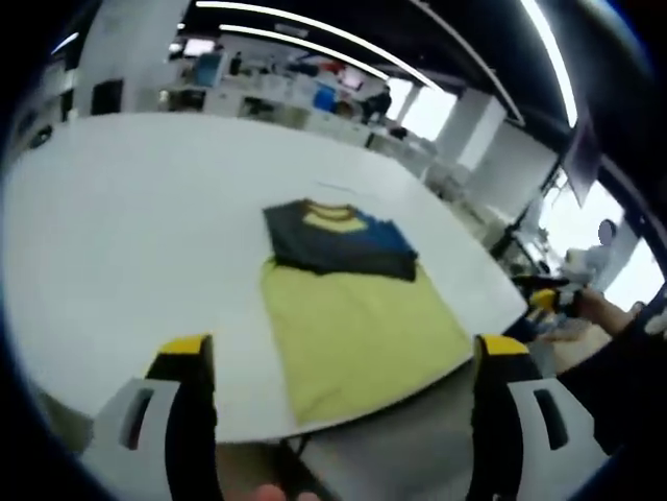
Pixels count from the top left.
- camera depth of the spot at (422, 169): 8.3 feet
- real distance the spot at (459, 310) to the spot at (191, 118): 4.0 feet
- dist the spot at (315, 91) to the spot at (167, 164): 7.5 feet
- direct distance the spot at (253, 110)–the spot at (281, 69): 6.4 feet
